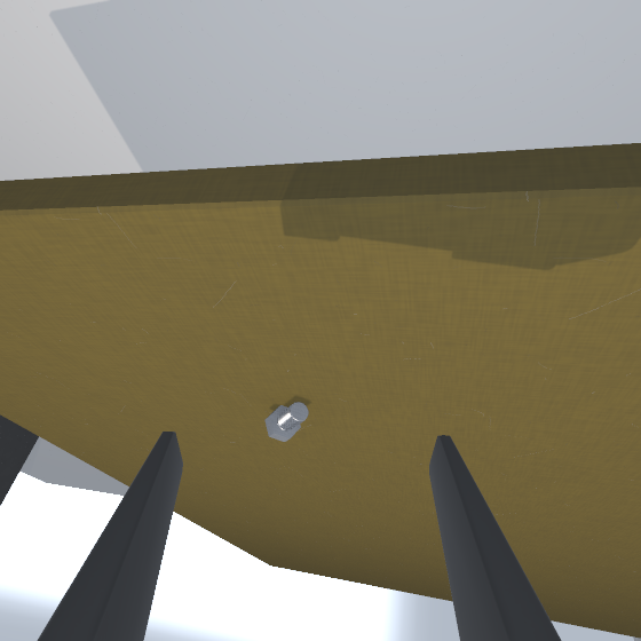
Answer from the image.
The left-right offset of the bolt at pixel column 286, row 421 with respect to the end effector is two centimetres left.
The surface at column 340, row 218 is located eleven centimetres from the end effector's fingertips.
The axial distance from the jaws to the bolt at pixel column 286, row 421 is sixteen centimetres.
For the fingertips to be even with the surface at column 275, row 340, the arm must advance fifteen centimetres.
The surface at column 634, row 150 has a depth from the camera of seventeen centimetres.
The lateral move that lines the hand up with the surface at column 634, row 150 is twelve centimetres right.
